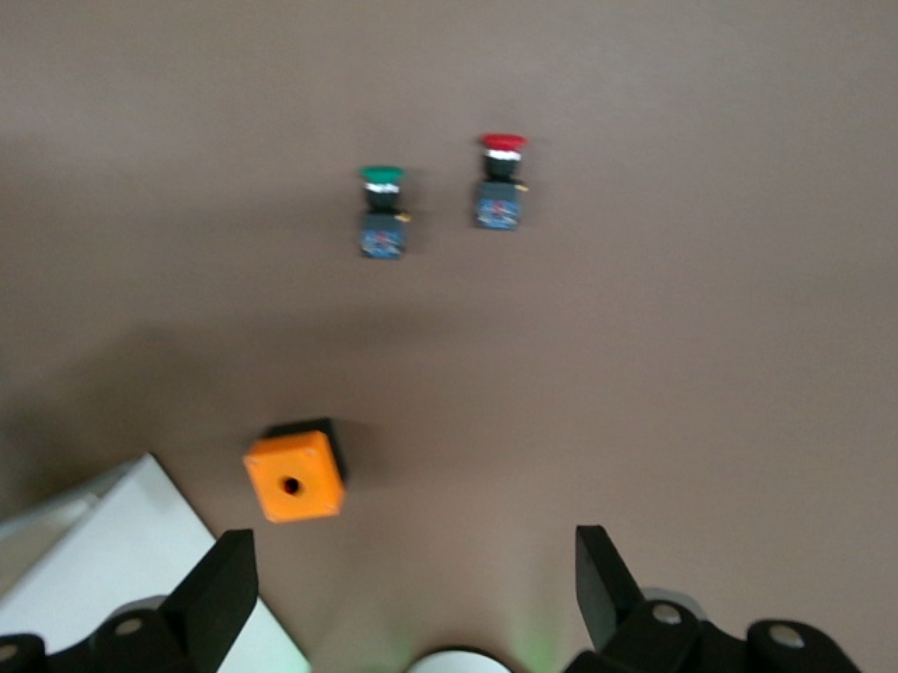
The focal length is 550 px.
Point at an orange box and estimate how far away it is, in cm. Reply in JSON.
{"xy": [295, 463], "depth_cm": 53.0}
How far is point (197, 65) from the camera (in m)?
0.465
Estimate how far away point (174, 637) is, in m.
0.104
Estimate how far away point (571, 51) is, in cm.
44.9
